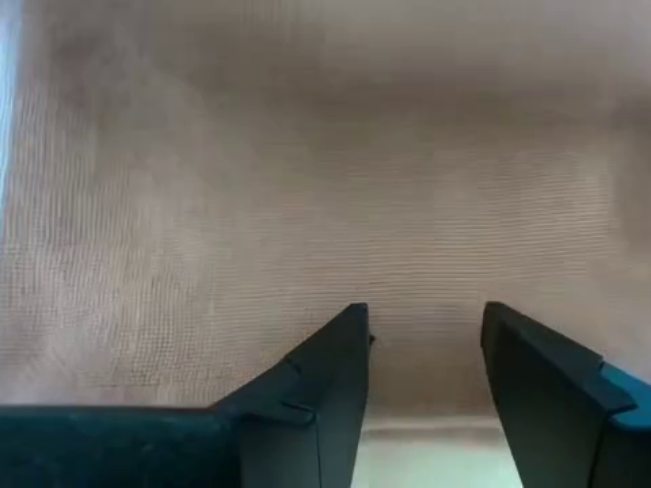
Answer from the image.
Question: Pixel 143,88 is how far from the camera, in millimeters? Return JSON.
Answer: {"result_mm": 137}

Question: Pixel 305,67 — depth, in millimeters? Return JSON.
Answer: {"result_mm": 134}

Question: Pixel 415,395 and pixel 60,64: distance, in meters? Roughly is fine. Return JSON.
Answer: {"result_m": 0.14}

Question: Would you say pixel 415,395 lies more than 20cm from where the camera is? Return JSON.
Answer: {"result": false}

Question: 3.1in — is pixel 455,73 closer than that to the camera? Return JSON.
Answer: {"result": false}

